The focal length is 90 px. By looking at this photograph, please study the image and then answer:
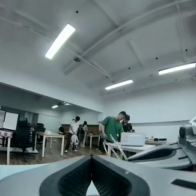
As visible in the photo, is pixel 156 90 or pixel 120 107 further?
pixel 120 107

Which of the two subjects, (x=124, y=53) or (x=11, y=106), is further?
(x=11, y=106)

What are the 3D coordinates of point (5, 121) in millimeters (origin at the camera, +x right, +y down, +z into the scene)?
(-2052, 463, 1395)

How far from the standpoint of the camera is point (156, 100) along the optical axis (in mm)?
3684

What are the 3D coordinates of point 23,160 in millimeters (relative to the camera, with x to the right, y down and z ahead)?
(-1826, 1508, 1478)

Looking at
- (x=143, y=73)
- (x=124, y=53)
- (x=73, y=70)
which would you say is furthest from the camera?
(x=73, y=70)

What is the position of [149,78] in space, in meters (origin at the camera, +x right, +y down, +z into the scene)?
(2.194, -0.864, 3.636)

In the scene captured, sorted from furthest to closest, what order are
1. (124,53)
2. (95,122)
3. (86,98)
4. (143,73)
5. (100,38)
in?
1. (95,122)
2. (86,98)
3. (143,73)
4. (124,53)
5. (100,38)

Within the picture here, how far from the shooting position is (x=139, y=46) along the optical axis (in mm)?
2586

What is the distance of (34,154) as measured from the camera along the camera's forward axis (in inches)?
82.32

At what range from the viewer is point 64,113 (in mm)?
5640

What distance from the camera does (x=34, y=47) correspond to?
2631mm

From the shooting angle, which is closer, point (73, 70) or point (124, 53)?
point (124, 53)

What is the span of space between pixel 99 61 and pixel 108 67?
48.9 cm

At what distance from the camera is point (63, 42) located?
1808 mm

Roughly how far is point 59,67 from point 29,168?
158.83 inches

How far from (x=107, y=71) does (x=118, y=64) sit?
1.936 ft

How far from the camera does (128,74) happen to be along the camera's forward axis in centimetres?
360.0

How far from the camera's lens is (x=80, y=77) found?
4351 millimetres

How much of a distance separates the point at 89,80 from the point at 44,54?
7.715 feet

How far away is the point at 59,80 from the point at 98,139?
3.881m

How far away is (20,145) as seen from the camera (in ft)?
5.401

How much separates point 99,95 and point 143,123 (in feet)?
9.395
